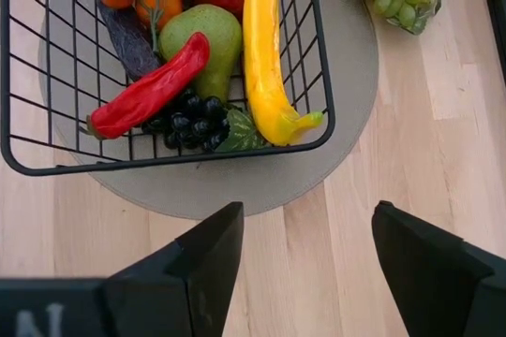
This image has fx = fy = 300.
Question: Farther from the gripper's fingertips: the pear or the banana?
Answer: The pear

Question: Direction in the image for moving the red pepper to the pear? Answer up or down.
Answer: Up

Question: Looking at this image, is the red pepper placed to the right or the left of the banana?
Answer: Left

